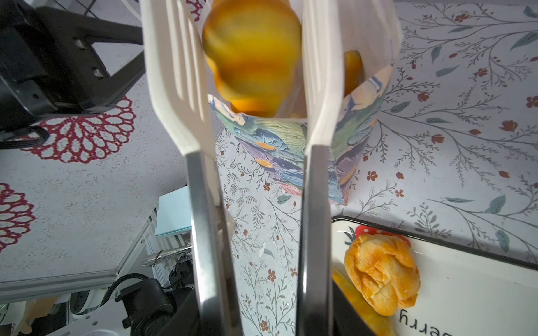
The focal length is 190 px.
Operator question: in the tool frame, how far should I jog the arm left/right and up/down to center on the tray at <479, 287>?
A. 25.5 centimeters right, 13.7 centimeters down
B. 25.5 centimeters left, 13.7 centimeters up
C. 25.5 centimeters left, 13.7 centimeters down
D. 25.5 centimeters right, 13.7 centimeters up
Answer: A
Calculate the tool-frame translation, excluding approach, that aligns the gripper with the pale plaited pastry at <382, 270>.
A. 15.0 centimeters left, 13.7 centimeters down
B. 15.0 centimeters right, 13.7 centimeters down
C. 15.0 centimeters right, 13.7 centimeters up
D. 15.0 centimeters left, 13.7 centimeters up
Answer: B
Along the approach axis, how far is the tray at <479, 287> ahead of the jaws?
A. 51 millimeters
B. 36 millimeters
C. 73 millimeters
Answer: C
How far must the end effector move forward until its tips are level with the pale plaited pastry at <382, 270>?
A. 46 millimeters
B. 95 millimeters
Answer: B
